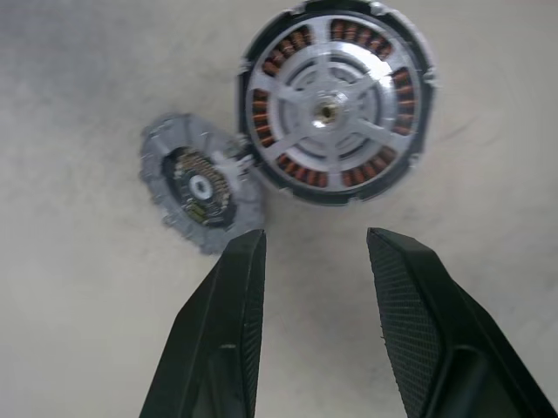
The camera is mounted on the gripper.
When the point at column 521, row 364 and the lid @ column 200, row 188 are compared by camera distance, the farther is the lid @ column 200, row 188.
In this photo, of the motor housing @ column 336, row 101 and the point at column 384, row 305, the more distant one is the motor housing @ column 336, row 101.
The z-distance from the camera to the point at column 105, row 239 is 0.255 meters.
